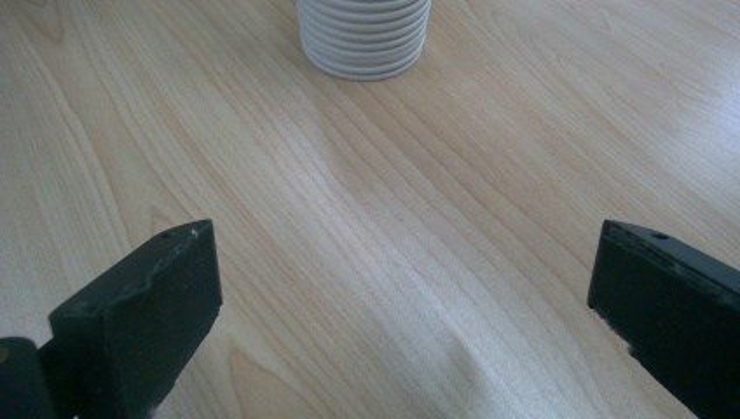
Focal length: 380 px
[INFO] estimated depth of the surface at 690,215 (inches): 6.9
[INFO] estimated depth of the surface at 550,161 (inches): 7.4
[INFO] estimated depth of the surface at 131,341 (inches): 2.3
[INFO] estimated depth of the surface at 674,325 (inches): 2.7
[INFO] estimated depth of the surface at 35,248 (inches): 6.2
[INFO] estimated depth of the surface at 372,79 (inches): 8.3
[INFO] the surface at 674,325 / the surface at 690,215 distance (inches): 5.7
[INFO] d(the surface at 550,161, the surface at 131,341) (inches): 7.4
